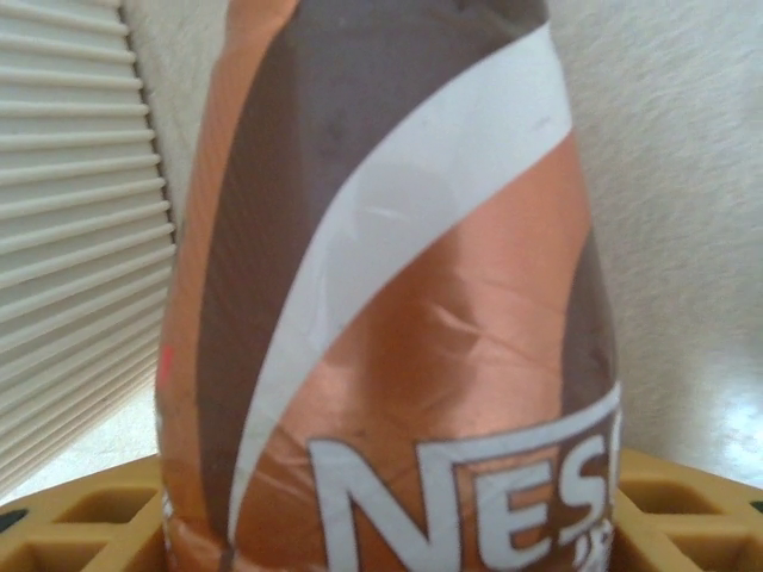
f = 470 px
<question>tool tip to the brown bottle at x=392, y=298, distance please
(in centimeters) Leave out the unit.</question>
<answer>5.3</answer>
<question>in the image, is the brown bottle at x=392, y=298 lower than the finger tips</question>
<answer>no</answer>
